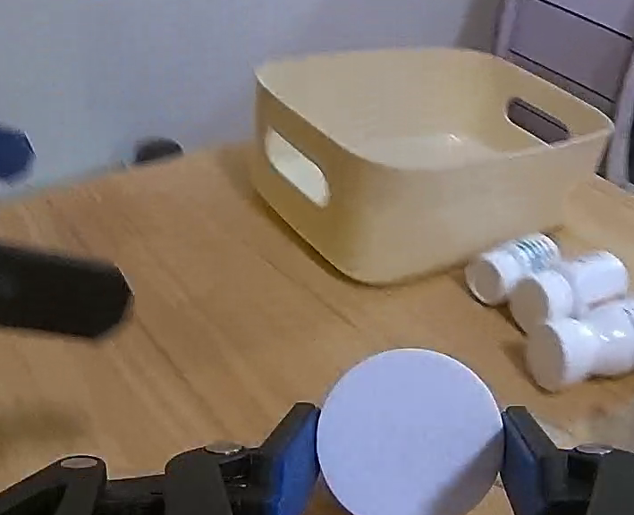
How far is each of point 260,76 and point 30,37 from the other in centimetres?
55.9

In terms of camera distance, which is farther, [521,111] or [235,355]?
[521,111]

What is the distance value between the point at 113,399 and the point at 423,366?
0.519 feet

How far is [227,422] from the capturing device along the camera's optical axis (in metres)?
0.252

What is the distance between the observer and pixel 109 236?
34.1cm

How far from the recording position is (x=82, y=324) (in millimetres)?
145

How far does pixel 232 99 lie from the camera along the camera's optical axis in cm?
103.1

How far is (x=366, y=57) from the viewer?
1.331 feet

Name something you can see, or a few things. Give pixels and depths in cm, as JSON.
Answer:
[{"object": "bin", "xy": [383, 240], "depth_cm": 30.8}, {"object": "big bottle", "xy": [409, 452], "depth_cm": 13.3}]

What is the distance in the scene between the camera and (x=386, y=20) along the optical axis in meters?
1.122

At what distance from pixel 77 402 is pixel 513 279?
20.8 centimetres

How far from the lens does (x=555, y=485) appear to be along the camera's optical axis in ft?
0.332

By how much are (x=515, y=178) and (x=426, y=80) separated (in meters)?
0.146

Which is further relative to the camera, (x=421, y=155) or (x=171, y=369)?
(x=421, y=155)

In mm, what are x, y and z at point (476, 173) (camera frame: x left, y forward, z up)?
(-73, 303, 39)

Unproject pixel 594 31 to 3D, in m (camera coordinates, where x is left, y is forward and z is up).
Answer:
(-0.439, 0.969, 0.369)

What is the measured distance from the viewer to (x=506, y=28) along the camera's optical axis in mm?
1103

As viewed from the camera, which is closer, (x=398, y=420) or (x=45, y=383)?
(x=398, y=420)
